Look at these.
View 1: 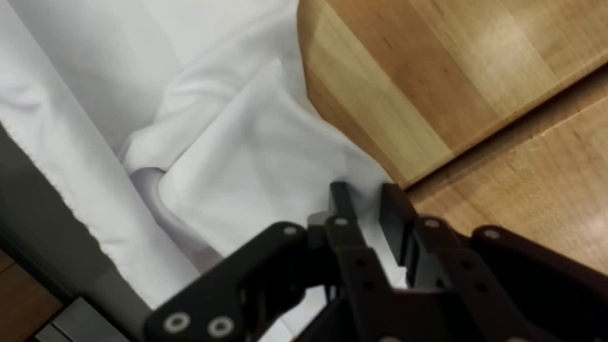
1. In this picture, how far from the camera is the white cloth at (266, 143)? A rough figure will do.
Roughly 0.18 m
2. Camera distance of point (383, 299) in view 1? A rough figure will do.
Roughly 0.08 m
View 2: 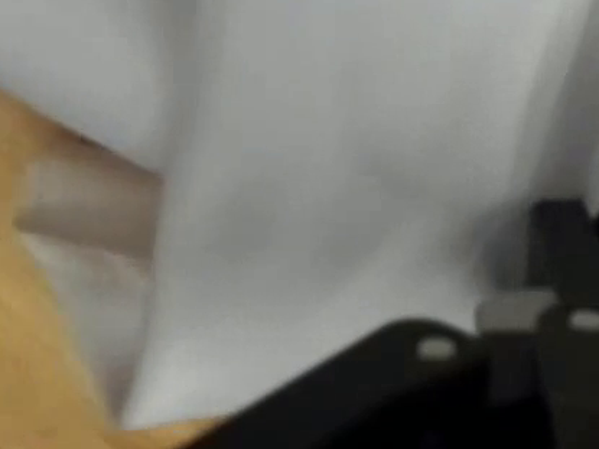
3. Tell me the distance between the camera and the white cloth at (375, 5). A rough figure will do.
Roughly 0.18 m
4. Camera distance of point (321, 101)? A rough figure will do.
Roughly 0.19 m
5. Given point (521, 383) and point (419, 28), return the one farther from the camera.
Point (419, 28)
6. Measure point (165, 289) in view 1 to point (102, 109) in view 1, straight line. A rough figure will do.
Roughly 0.12 m
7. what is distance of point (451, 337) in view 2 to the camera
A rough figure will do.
Roughly 0.12 m
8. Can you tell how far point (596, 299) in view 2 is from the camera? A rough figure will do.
Roughly 0.13 m
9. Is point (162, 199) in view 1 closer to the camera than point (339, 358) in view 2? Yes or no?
No
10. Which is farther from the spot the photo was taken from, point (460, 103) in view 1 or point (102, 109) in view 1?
Point (102, 109) in view 1
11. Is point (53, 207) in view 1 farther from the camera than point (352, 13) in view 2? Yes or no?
Yes
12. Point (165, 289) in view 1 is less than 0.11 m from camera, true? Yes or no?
No
